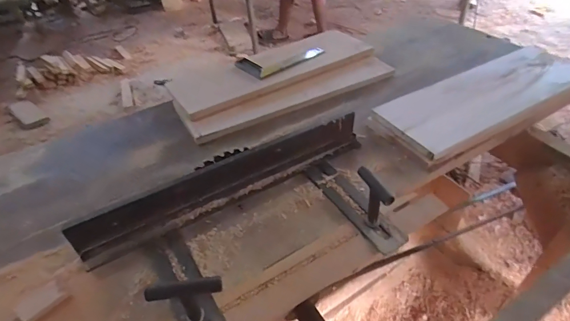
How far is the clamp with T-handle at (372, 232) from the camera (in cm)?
68.0
